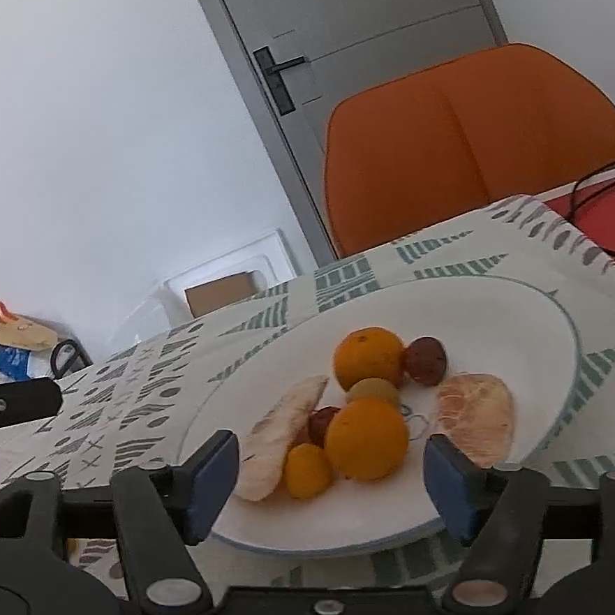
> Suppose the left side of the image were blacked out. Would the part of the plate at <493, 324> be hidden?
No
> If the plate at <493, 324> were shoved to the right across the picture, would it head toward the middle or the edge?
The edge
